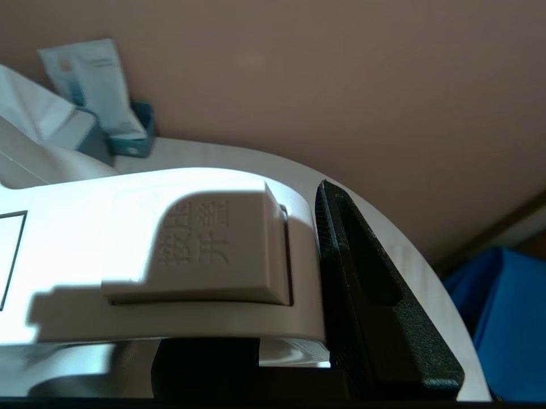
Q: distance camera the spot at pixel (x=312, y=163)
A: Depth: 58.5 centimeters.
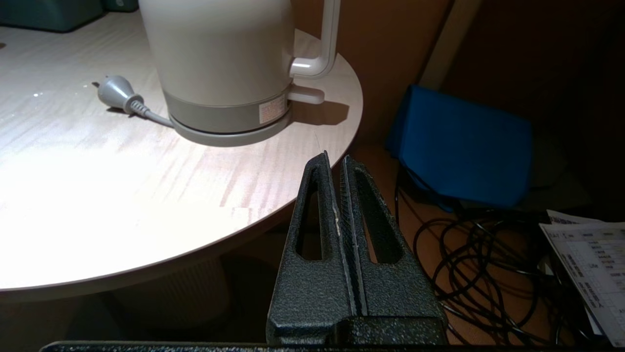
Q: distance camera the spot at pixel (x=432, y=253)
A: Depth: 60.0 centimeters.
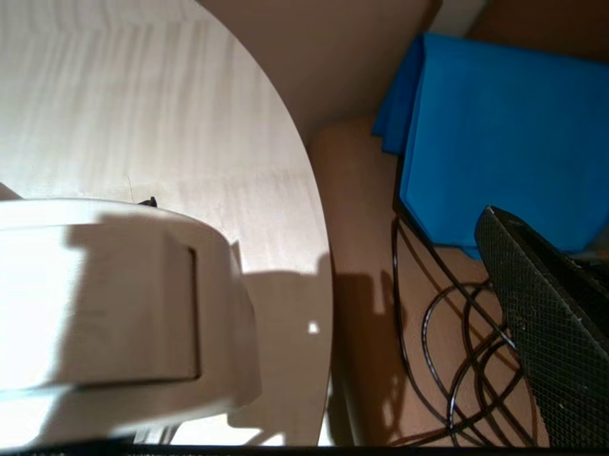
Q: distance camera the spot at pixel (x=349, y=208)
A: Depth: 57.8 centimeters.
